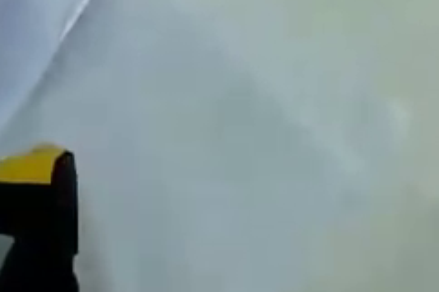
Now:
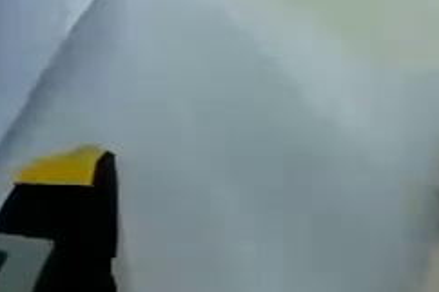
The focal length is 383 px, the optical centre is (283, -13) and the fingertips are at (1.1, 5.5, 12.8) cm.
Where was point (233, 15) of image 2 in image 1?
[211, 13]
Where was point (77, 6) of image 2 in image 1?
[74, 9]
